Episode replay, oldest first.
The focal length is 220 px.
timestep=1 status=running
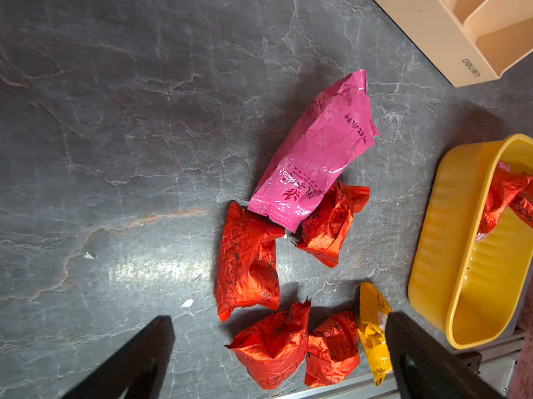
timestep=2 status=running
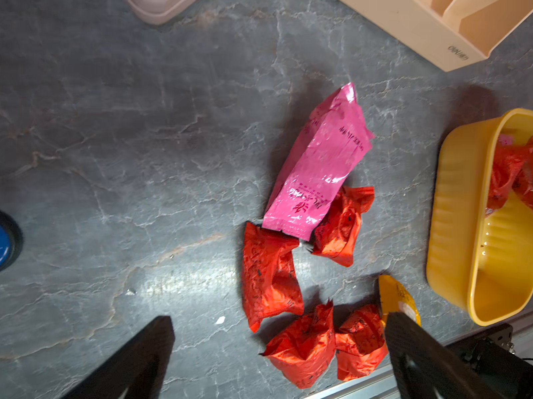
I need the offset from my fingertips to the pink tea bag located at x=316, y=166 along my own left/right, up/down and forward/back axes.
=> right by 3.0 cm; up by 2.7 cm; forward by 11.2 cm
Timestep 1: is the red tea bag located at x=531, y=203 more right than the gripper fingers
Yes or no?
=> yes
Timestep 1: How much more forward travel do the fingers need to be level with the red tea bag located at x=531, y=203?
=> 14.5 cm
